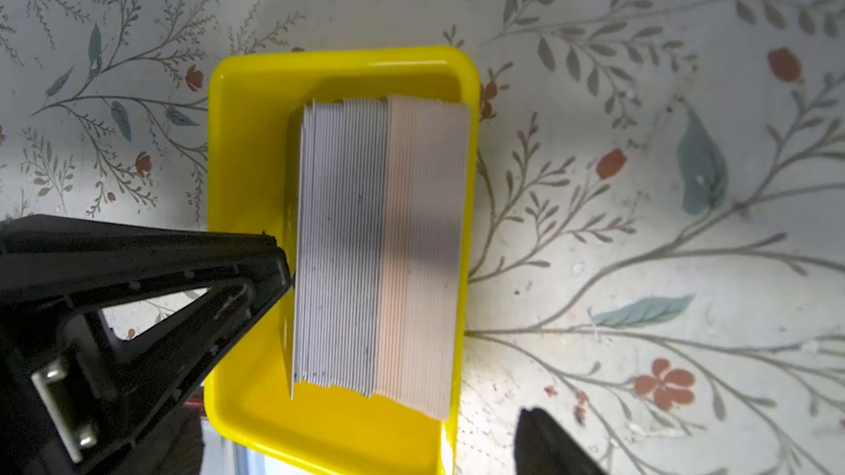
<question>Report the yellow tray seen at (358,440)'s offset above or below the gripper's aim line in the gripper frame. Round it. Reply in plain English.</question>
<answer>Shift 2 inches down.</answer>
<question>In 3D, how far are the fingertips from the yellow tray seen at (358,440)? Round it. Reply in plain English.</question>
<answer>I'd put it at 3 inches.</answer>
